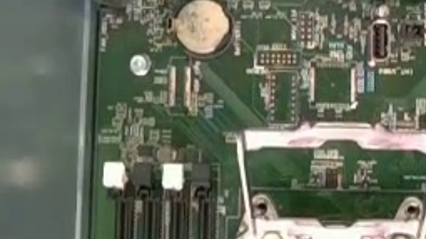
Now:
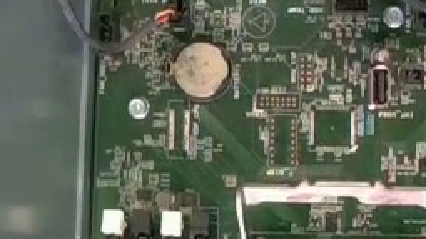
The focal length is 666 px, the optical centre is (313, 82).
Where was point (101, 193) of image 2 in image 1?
[102, 149]
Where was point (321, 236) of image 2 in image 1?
[322, 192]
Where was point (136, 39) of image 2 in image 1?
out of view
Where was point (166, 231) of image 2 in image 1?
[167, 184]
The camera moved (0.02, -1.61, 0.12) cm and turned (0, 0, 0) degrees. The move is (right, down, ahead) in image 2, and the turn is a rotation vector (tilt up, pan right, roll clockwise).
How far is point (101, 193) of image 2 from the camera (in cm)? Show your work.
In image 1: (102, 149)
Lens distortion: small
Without the rotation = (102, 149) rotated by (0, 0, 0) degrees = (102, 149)
Shift in y = 149 - 193 = -44 px
Pixels from centre = 149 - 82 = 67 px
Depth = (focal length × move down - pixels from centre × move ahead) / shift = (666 × (-1.61) - 67 × 0.12) / (-44) = (-1072.26 - 8.04) / (-44) = -1080.3 / (-44) = 24.6 cm
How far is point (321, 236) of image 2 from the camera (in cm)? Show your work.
In image 1: (322, 192)
Lens distortion: small
Without the rotation = (322, 192) rotated by (0, 0, 0) degrees = (322, 192)
Shift in y = 192 - 236 = -44 px
Pixels from centre = 192 - 82 = 110 px
Depth = (focal length × move down - pixels from centre × move ahead) / shift = (666 × (-1.61) - 110 × 0.12) / (-44) = (-1072.26 - 13.2) / (-44) = -1085.46 / (-44) = 24.7 cm
